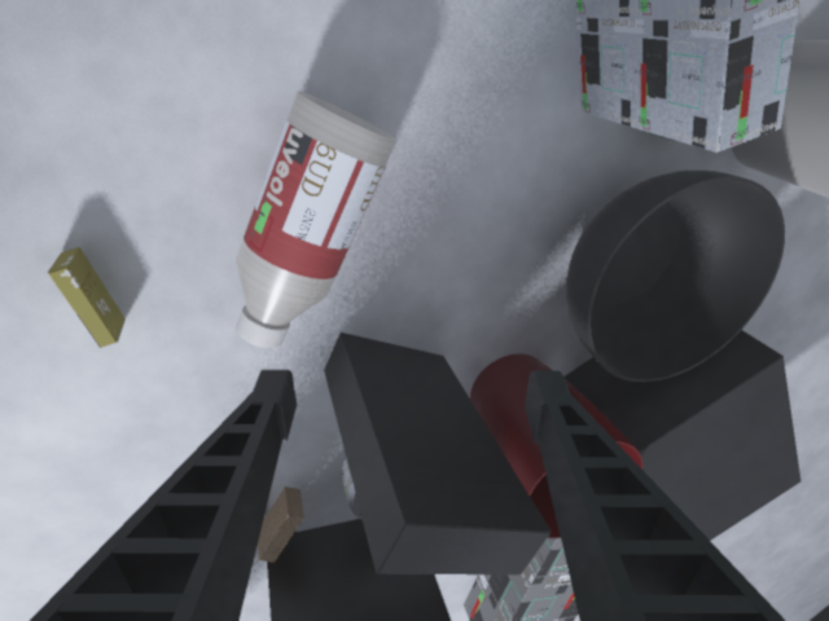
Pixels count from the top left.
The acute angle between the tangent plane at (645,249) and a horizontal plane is 0 deg.
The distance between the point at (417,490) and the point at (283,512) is 20.3 cm.
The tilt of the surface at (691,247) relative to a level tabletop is 44 deg.
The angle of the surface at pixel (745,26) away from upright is 90 deg.
